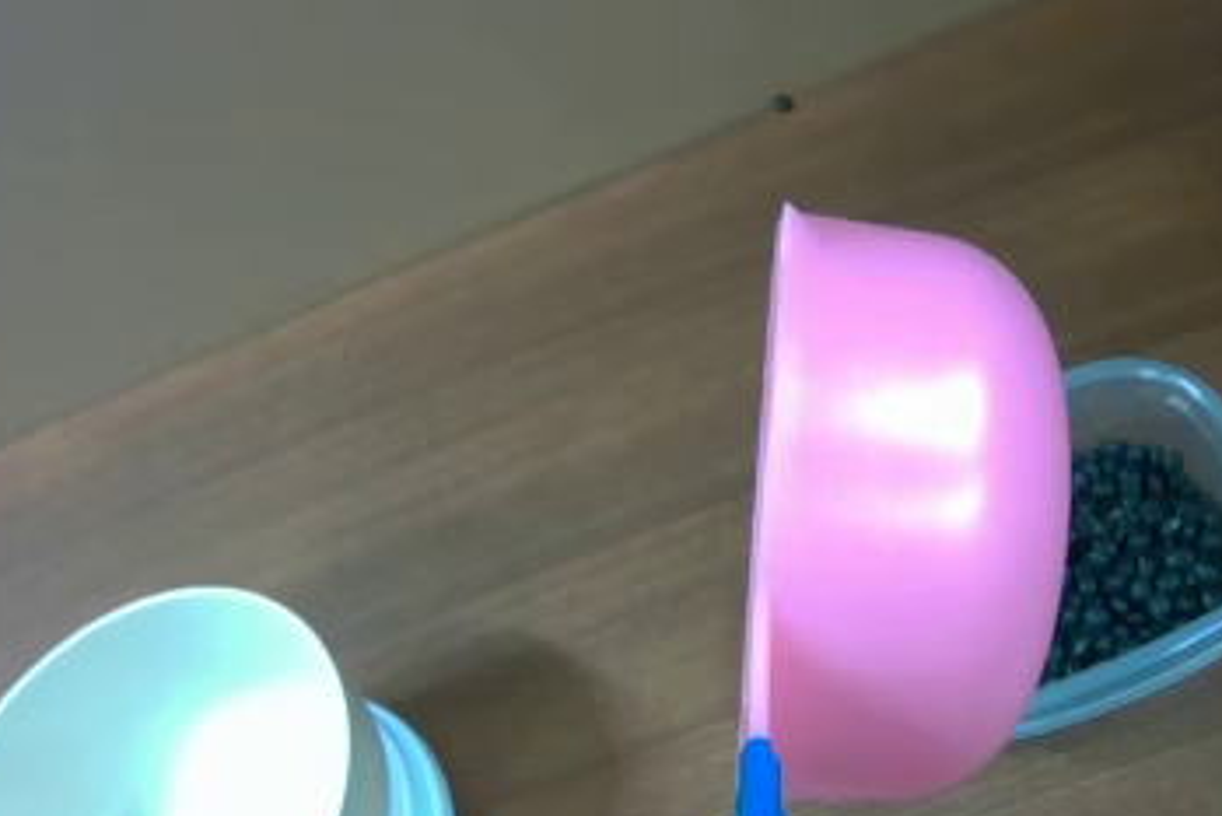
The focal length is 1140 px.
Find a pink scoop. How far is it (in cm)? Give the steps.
Location: (912, 509)
Opposite edges: (759, 500), (1066, 521)
Apparent span = sqrt((1066 - 759)^2 + (521 - 500)^2) = 308 px
True span ≈ 3.1 cm
Distance = focal length * true span / apparent span = 1140 * 3.1 / 308 = 11.5 cm
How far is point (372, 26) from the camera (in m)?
0.534
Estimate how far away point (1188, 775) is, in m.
0.413
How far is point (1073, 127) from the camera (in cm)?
58.3
